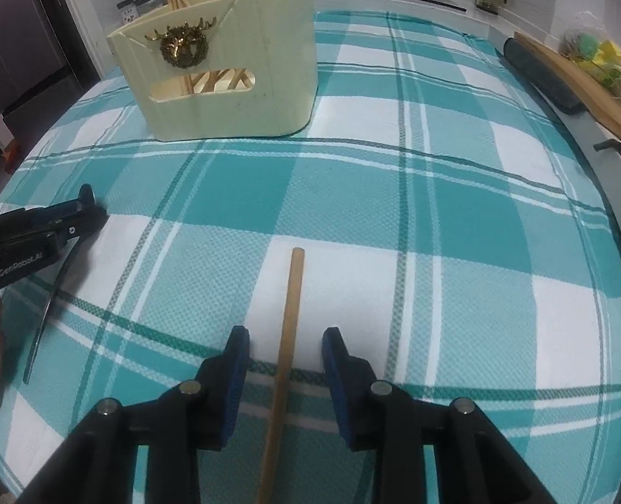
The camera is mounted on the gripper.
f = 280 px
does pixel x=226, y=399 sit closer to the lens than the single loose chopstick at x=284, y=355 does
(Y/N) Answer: Y
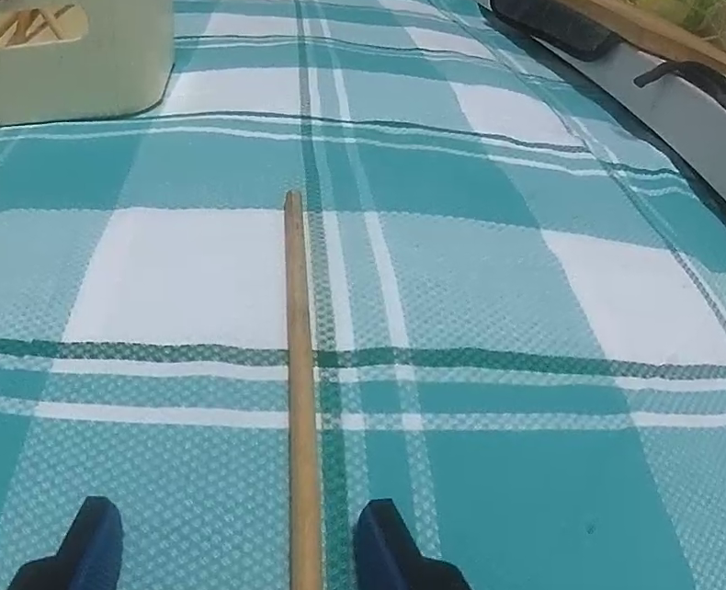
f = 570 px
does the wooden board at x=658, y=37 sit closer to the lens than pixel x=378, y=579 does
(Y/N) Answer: N
